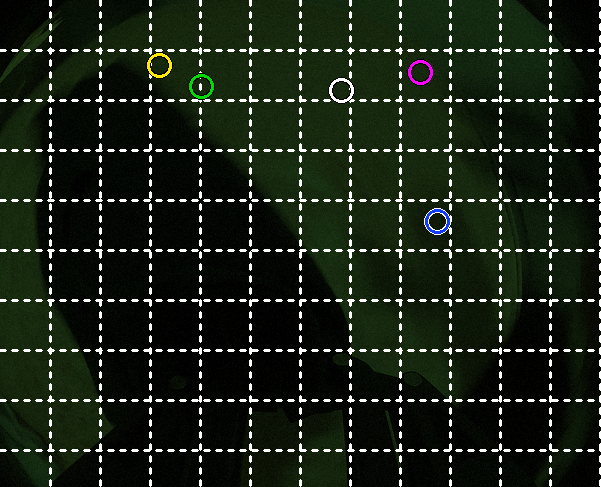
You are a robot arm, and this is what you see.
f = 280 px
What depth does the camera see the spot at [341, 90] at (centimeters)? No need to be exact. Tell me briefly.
23 centimetres or so.
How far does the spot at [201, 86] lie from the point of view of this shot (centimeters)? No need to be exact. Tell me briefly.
Around 18 centimetres.
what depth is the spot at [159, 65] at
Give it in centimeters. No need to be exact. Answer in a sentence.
It's 19 centimetres away.
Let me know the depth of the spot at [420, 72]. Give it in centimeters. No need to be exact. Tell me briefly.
27 centimetres from the camera.
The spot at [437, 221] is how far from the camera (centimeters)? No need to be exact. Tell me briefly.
About 21 centimetres from the camera.
